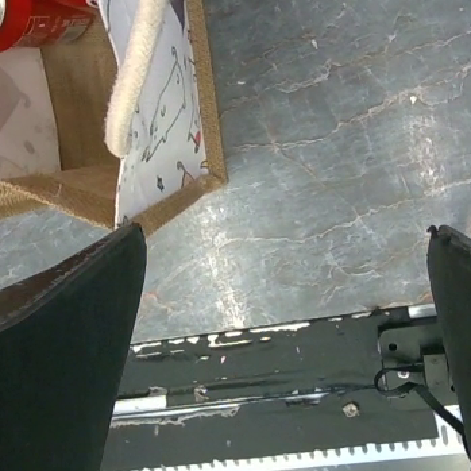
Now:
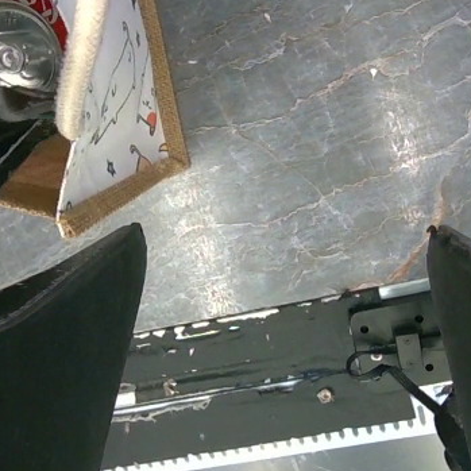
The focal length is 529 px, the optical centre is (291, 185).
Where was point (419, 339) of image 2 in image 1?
[445, 359]
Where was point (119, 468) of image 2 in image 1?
[146, 470]
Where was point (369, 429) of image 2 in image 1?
[392, 446]
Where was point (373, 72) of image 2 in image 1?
[412, 99]
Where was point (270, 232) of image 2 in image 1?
[306, 248]
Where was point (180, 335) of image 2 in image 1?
[213, 343]
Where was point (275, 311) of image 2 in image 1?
[307, 324]
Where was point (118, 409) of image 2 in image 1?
[147, 412]
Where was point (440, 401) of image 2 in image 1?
[461, 419]
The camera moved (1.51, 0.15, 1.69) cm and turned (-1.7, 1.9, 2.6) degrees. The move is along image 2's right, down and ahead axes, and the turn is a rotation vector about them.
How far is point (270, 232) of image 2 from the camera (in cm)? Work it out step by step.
Match in image 1: (306, 248)
Lens distortion: small
Corrected for the turn = (306, 248) rotated by (1.7, -1.9, -2.6) degrees = (291, 232)
Parallax in x = 291 - 270 = 21 px
Pixels from centre = 291 - 291 = 0 px
Depth = (focal length * move right - pixels from centre * move ahead) / parallax = (529 * 1.51 - 0 * 1.69) / 21 = (798.79 - 0) / 21 = 798.79 / 21 = 38.0 cm
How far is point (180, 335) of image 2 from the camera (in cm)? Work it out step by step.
Match in image 1: (213, 343)
Lens distortion: small
Corrected for the turn = (213, 343) rotated by (1.7, -1.9, -2.6) degrees = (203, 331)
Parallax in x = 203 - 180 = 23 px
Pixels from centre = 203 - 291 = -88 px
Depth = (focal length * move right - pixels from centre * move ahead) / parallax = (529 * 1.51 - (-88) * 1.69) / 23 = (798.79 - (-148.72)) / 23 = 947.51 / 23 = 41.2 cm
